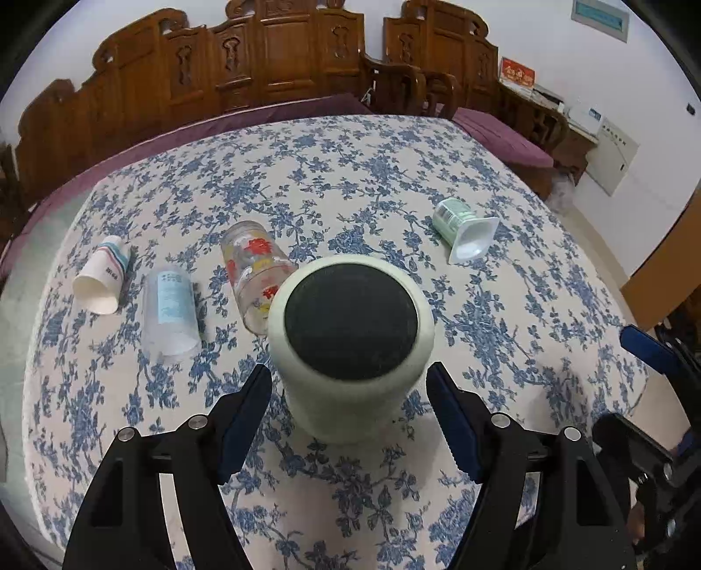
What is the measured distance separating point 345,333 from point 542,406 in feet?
0.814

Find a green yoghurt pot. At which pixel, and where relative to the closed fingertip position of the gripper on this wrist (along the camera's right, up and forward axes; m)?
(465, 230), offset (0.126, 0.108, 0.140)

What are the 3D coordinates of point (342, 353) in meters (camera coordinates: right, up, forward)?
(-0.003, -0.020, 0.095)

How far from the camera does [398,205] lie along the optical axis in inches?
14.01

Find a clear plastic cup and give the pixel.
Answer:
(171,311)

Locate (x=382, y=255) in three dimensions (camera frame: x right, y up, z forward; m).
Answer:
(0.037, 0.048, 0.301)

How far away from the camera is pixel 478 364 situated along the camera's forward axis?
23.4 cm

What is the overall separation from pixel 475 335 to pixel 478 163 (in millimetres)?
410

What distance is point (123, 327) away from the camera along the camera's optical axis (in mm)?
227

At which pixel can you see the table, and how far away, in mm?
(373, 176), 395 mm

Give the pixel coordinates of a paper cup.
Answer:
(103, 276)

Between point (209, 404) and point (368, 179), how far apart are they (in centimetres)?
36.6

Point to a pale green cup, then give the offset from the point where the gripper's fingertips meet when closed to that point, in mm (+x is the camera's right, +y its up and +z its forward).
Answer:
(351,347), offset (1, 17, -34)

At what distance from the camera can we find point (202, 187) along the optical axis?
0.368 meters

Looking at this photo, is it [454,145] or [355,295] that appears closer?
[355,295]

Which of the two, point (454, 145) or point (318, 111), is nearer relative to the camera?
point (454, 145)

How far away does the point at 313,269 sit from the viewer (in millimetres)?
114

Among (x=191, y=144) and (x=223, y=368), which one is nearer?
(x=223, y=368)

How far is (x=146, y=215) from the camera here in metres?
0.332

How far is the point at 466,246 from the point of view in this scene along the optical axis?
0.294 metres

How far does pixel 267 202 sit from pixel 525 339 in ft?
1.199

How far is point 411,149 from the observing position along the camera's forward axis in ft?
1.529
